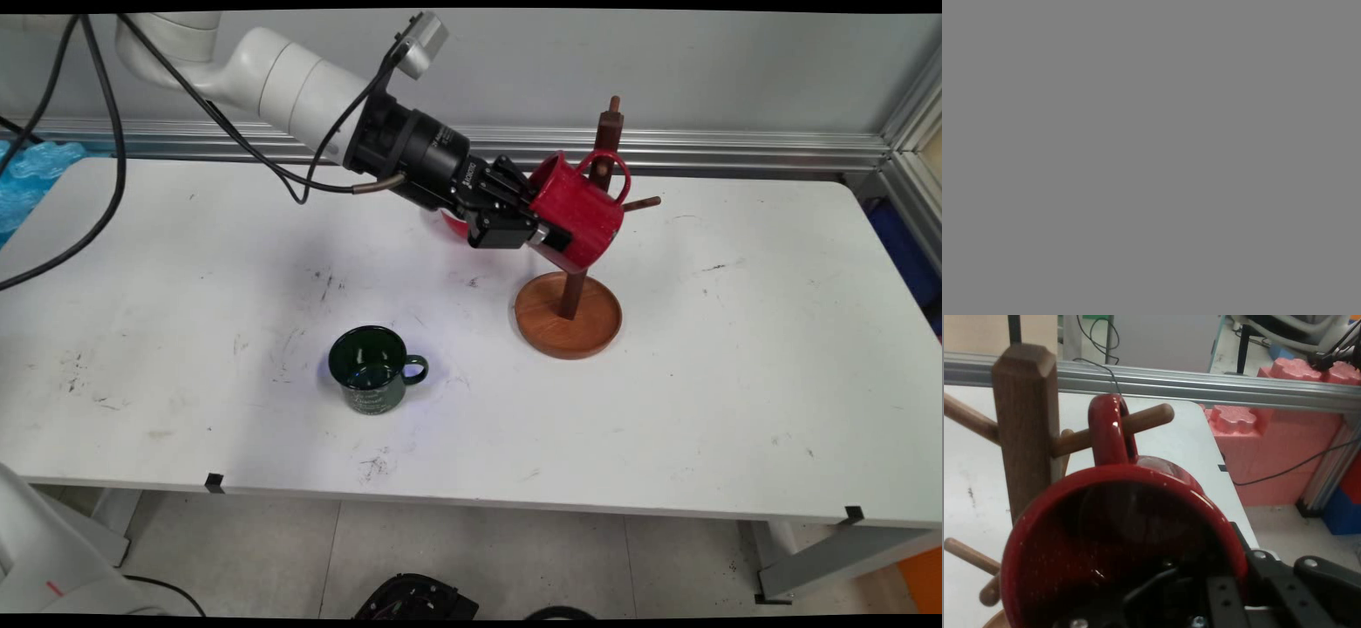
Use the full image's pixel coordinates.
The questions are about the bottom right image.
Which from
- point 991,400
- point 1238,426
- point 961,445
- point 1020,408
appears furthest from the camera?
point 1238,426

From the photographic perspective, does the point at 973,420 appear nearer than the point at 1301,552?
Yes

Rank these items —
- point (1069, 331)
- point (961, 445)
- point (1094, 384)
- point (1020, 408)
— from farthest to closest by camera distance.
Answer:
point (1069, 331) > point (1094, 384) > point (961, 445) > point (1020, 408)

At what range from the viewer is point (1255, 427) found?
3.928ft

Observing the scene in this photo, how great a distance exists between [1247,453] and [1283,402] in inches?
9.02

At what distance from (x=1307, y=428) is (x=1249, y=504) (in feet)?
1.126

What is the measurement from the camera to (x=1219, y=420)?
3.830 feet

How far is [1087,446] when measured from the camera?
0.608ft

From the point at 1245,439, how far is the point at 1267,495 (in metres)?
0.295

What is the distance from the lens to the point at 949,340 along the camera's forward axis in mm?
910

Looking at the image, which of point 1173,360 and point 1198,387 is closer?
point 1198,387

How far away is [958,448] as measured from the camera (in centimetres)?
59.6

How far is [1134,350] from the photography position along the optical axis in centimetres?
110.5

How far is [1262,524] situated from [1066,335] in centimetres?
85.9

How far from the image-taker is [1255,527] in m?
1.341

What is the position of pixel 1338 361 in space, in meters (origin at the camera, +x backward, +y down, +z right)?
(-1.226, -0.338, 0.567)

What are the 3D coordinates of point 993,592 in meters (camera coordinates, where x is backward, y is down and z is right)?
(-0.177, 0.053, -0.070)

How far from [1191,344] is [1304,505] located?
2.282 ft

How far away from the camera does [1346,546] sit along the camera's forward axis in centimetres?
133.3

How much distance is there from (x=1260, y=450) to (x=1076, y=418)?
69.9 cm

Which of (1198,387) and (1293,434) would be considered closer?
(1198,387)

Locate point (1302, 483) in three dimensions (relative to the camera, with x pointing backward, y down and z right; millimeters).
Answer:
(-1369, 43, 511)

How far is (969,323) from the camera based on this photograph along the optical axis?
2.946 ft
